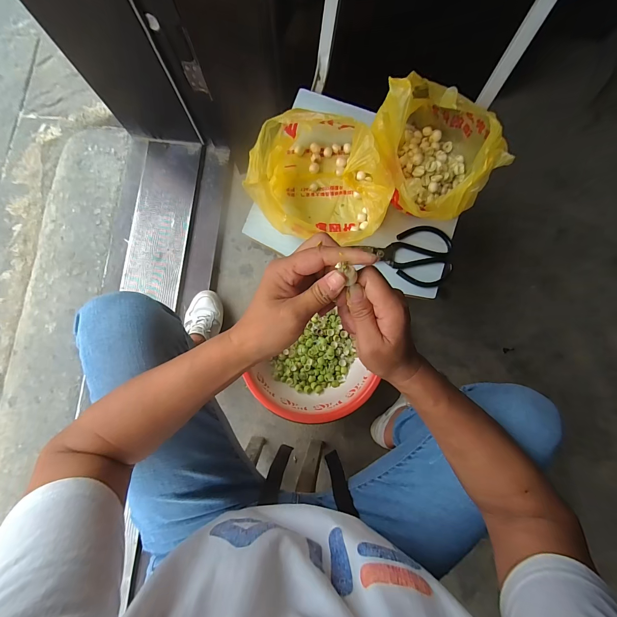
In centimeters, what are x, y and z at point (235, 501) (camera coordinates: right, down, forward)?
(-10.1, 26.9, 42.0)

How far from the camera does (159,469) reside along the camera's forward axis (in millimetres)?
358

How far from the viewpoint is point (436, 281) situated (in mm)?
497

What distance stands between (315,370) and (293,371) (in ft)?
0.199

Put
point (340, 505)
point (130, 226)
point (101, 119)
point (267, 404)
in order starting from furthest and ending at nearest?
point (101, 119) > point (130, 226) > point (267, 404) > point (340, 505)

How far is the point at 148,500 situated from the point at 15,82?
148.6 cm

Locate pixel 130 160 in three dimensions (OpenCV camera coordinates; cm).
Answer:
(-53.7, -44.5, 90.3)

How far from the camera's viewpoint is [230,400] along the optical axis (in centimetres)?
82.6

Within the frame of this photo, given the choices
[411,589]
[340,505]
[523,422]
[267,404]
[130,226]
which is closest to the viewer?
[411,589]

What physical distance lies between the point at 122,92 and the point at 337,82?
1.834 feet

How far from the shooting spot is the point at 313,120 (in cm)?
39.9

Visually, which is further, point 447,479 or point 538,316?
point 538,316

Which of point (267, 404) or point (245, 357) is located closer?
point (245, 357)

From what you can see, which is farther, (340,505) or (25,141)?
(25,141)

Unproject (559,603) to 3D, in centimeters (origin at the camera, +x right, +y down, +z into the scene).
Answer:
(17.2, 20.2, 20.5)

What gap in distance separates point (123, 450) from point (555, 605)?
1.177 feet

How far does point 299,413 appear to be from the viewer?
2.383 feet

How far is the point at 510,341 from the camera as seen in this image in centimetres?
88.6

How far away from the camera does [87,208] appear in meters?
0.889

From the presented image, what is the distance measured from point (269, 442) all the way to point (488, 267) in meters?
0.806

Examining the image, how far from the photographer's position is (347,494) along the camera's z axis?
46.0 centimetres

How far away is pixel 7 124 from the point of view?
1.014m

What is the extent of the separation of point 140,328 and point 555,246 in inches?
46.17
